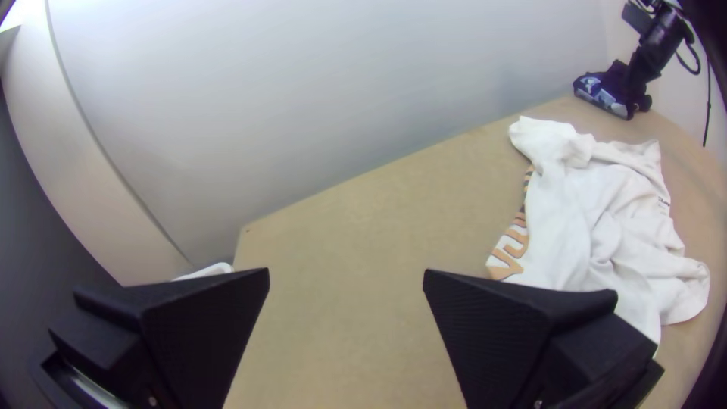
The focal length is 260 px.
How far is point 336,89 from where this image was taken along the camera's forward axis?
1.890 feet

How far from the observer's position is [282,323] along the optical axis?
1.132 feet

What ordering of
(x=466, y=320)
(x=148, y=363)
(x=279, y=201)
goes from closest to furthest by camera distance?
1. (x=148, y=363)
2. (x=466, y=320)
3. (x=279, y=201)

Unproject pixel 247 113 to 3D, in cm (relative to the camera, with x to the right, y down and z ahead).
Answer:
(-24.1, -23.7, 58.1)

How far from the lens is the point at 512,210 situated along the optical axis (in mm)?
330

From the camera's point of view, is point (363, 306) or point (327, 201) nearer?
point (363, 306)

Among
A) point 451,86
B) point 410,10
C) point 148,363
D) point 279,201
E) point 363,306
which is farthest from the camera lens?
point 279,201

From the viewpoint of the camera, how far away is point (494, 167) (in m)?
0.415

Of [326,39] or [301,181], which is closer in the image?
[326,39]

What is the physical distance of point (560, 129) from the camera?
0.356 meters

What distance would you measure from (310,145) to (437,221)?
0.397 m

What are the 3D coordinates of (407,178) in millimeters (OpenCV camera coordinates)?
(120, -60, 492)

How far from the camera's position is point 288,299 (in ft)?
1.237

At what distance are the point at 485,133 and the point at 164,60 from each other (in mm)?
796

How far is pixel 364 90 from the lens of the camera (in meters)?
0.584

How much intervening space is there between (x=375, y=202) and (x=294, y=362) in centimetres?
30.4

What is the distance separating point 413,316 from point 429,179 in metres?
0.266

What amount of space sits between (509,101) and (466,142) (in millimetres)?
311

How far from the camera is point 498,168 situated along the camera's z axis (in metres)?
0.408

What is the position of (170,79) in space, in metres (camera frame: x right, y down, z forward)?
(-0.445, -0.330, 0.493)

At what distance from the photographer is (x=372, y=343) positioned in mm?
274

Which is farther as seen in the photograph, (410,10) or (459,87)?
(459,87)

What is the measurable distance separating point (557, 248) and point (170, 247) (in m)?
1.051
